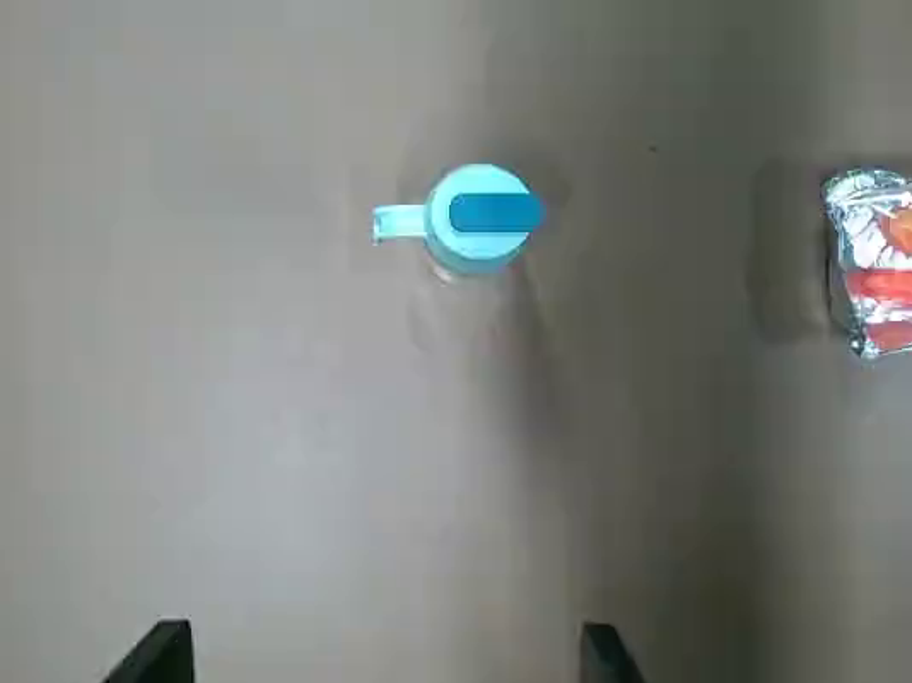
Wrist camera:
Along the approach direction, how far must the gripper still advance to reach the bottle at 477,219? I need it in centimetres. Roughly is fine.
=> Around 25 centimetres to go.
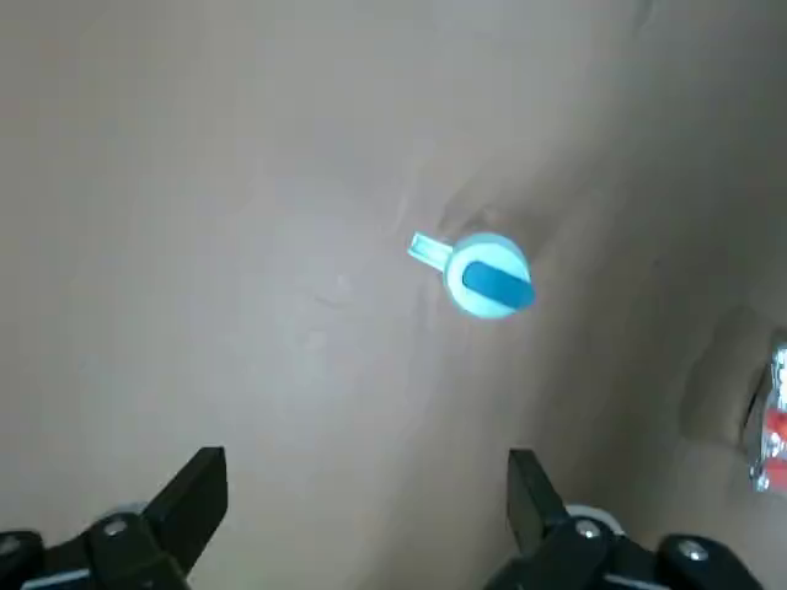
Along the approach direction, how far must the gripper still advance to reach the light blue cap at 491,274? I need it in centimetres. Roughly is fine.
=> Around 20 centimetres to go.
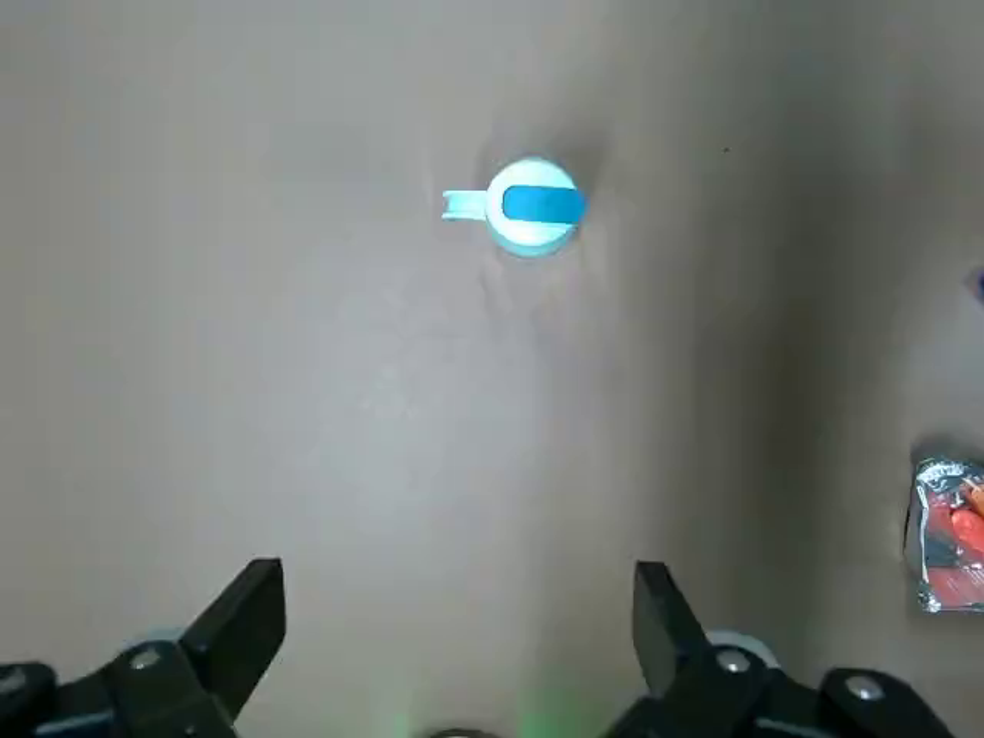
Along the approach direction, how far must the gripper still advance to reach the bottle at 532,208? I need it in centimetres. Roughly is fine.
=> Around 25 centimetres to go.
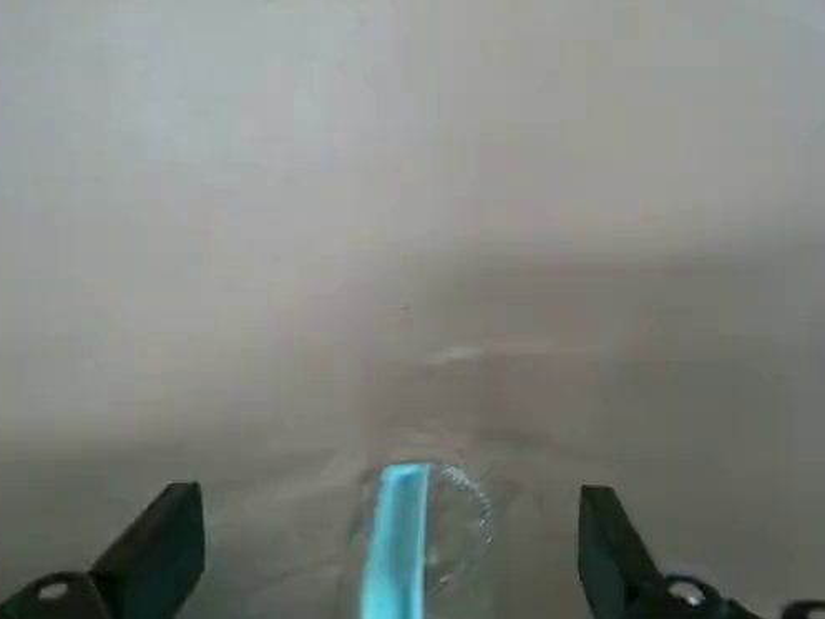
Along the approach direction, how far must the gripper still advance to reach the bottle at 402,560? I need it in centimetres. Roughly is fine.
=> Around 9 centimetres to go.
